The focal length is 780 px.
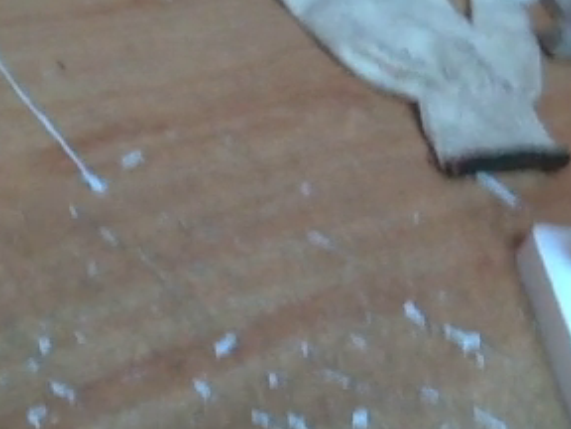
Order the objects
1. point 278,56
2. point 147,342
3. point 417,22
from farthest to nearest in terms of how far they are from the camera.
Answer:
1. point 417,22
2. point 278,56
3. point 147,342

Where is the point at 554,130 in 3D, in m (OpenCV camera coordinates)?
(0.133, -0.041, 0.385)

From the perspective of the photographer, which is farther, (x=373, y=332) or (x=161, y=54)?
(x=161, y=54)

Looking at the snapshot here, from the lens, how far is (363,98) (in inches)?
14.12

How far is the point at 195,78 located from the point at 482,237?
0.138 meters

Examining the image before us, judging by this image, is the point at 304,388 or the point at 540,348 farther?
the point at 540,348

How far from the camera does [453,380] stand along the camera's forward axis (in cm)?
26.6

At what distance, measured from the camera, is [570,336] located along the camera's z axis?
0.905 ft

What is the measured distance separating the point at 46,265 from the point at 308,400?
9.5cm

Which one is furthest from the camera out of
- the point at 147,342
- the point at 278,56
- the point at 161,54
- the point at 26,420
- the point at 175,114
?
the point at 278,56

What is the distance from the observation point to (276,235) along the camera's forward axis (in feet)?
0.943

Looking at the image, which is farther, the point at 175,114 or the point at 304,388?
the point at 175,114

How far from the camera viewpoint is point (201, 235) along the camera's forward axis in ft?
0.909

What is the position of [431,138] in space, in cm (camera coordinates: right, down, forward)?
(6.5, -3.4, 34.6)

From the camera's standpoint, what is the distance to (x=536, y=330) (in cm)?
29.2

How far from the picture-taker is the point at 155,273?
26.1 centimetres

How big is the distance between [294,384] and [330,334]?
25 mm

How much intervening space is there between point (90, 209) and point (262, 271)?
0.210ft

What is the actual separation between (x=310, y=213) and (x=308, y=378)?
0.073m

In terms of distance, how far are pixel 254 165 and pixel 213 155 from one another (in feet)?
0.055

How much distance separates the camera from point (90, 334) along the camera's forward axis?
0.238 m

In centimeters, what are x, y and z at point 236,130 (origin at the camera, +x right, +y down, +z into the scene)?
(-2.0, -3.4, 32.0)

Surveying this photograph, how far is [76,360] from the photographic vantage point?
0.759 ft
